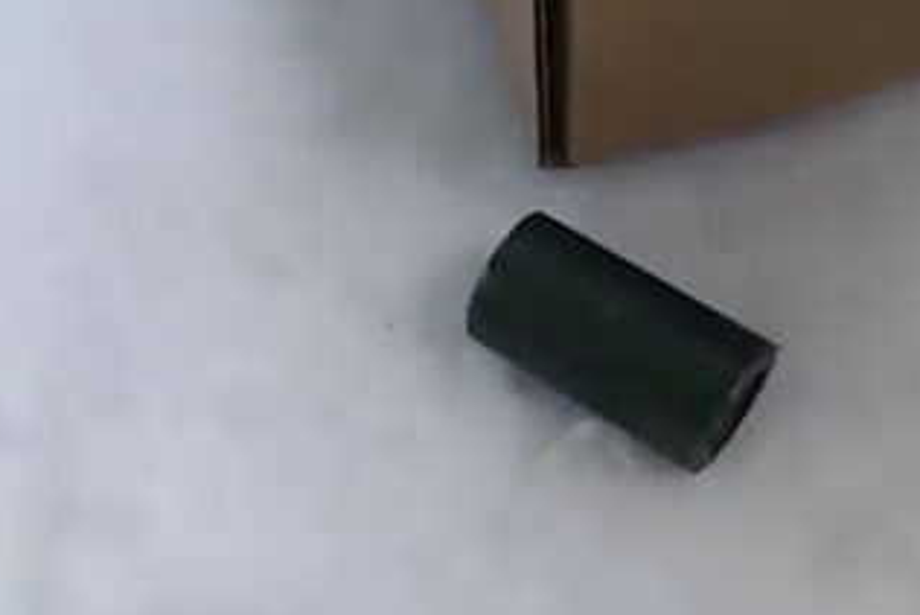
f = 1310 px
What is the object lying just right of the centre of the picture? A dark green cylinder
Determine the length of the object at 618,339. about 3.8 cm
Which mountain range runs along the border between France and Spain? The Pyrenees
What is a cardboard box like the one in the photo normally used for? Packing, storing or shipping things
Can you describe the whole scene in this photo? A dark green, nearly black cylinder lies on its side on a pale grey-white surface. The corner of a brown cardboard box comes into view at the top right. The rest of the surface is mostly empty.
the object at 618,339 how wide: about 1.9 cm
